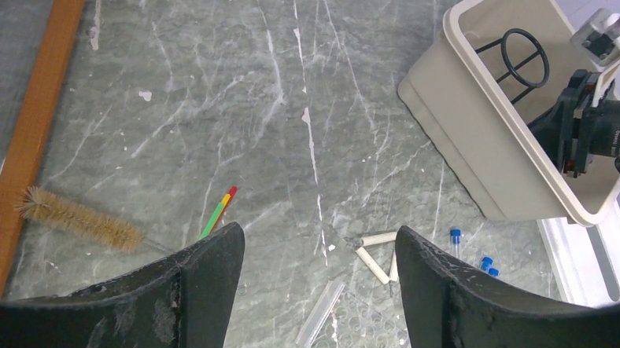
1. How far must the end effector move forward until its tips are level with the beige bin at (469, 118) (centimeters)? Digits only.
24.7
2. How far must the end effector move forward until its tips are level with the tan bristle brush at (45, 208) (centimeters)? Digits only.
8.2
3. Do we move right or left to line up with the beige bin?
right
